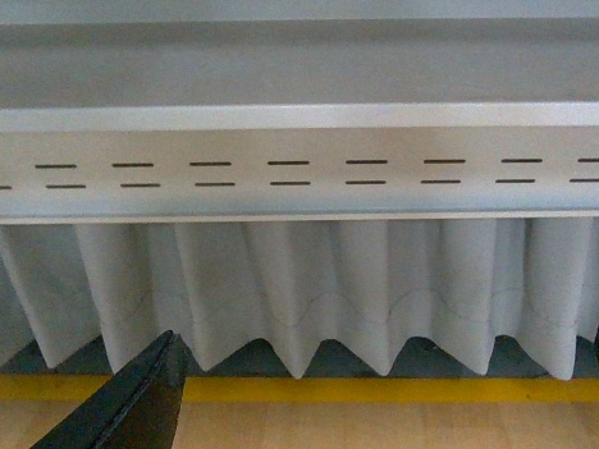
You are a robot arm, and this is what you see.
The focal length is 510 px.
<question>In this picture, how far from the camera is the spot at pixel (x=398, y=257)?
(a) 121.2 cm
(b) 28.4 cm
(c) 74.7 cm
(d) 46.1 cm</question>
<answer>c</answer>
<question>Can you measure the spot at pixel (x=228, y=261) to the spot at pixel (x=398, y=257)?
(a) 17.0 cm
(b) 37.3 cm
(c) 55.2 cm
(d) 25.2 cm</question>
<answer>d</answer>
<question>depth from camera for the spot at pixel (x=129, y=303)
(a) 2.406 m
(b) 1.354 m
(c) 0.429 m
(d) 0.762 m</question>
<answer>d</answer>
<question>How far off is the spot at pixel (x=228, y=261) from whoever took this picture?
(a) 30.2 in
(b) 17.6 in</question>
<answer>a</answer>
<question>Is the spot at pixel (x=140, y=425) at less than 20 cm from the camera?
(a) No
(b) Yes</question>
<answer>b</answer>
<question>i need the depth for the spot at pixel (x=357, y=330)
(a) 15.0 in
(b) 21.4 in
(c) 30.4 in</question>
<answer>c</answer>
